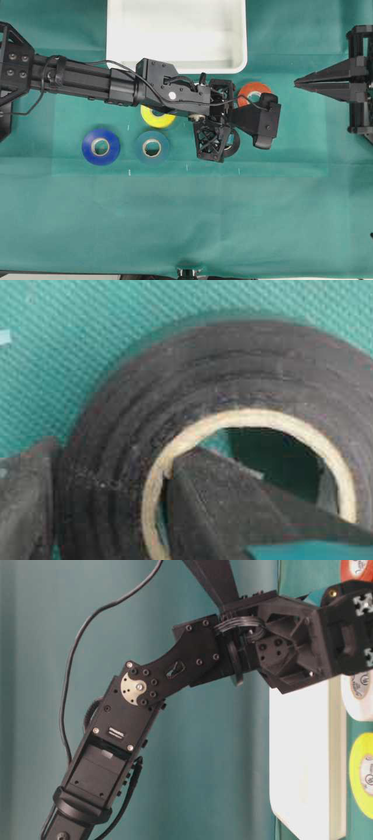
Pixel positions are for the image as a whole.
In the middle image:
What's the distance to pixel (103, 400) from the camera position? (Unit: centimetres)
The camera is 14.1 cm from pixel (103, 400).
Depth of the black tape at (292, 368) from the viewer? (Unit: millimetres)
Its depth is about 139 mm.
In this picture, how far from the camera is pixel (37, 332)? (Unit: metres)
It's roughly 0.163 m from the lens.
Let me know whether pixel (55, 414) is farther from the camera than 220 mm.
no
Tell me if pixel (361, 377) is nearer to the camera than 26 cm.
yes
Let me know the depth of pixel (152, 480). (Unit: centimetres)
The camera is 14.2 cm from pixel (152, 480).
